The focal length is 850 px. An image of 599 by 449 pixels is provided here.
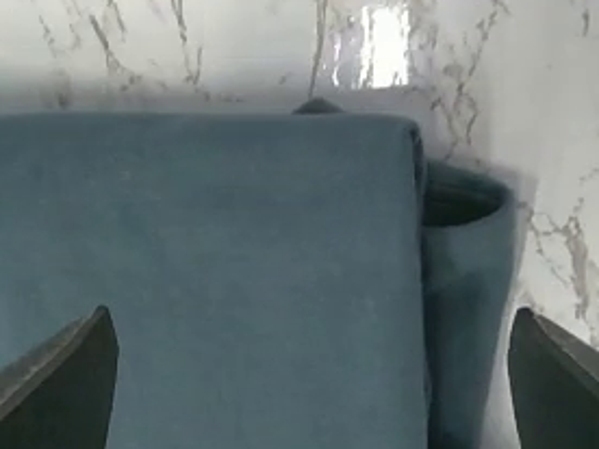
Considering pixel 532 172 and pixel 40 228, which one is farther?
pixel 40 228

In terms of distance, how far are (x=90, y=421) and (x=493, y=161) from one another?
0.412 ft

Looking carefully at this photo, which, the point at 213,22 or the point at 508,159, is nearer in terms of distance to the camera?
the point at 508,159

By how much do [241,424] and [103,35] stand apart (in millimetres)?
120

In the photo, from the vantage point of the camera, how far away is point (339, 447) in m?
0.224

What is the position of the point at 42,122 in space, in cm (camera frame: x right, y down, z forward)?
(-7.4, -2.9, 24.4)

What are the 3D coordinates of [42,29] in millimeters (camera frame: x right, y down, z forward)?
(-78, -60, 260)

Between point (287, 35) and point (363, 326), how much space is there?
80 millimetres

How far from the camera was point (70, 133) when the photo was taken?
0.779ft

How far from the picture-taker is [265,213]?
0.212m

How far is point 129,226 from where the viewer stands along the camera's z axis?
0.231 m

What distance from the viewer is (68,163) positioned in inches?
9.24

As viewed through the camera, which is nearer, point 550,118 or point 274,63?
point 550,118

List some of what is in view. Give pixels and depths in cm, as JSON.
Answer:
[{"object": "shirt", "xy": [155, 324], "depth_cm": 24.0}]

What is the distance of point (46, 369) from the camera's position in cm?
11.7

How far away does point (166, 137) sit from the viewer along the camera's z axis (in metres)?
0.223

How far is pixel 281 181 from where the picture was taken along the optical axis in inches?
8.19

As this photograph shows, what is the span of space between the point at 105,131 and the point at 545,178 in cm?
11.8
